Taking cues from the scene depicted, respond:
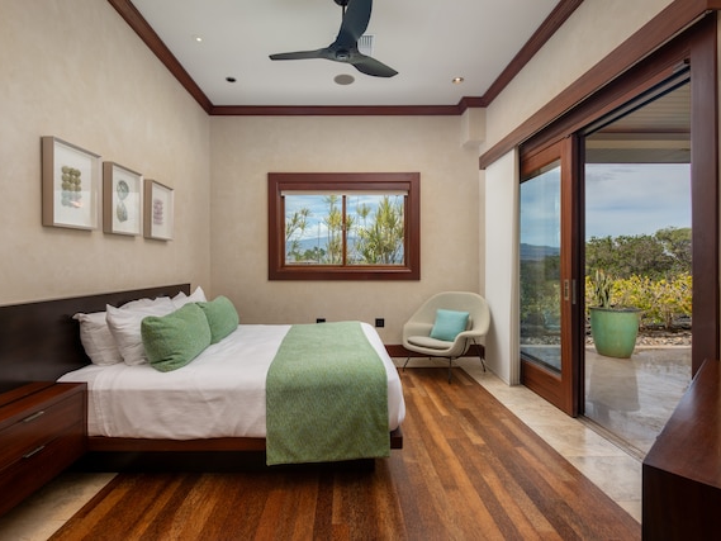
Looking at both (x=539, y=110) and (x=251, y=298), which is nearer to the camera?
(x=539, y=110)

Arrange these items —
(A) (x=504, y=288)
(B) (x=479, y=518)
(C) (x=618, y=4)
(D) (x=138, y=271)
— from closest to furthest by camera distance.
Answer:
1. (B) (x=479, y=518)
2. (C) (x=618, y=4)
3. (D) (x=138, y=271)
4. (A) (x=504, y=288)

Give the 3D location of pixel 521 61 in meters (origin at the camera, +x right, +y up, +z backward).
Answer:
(1.46, 1.91, -3.39)

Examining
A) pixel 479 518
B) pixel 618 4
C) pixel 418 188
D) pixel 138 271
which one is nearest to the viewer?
pixel 479 518

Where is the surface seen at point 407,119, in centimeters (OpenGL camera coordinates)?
(57, 185, -451)

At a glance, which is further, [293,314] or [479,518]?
[293,314]

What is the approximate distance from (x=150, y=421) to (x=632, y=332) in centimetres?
498

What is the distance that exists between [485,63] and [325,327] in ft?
9.64

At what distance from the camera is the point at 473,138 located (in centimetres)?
430

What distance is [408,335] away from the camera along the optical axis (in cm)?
427

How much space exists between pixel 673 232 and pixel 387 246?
319 centimetres

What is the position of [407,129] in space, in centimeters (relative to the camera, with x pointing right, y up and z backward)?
(57, 173, -451)

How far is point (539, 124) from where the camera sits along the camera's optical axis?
3131mm

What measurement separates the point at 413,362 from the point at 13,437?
3.66 metres

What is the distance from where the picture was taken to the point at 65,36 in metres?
2.12

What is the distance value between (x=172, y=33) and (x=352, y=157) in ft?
7.15

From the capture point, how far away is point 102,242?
2.45m

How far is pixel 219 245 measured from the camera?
4.43 meters

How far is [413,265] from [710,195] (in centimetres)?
296

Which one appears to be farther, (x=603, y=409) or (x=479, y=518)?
(x=603, y=409)

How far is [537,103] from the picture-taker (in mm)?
3185

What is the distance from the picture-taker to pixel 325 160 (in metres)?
4.47

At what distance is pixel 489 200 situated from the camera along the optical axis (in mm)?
4215
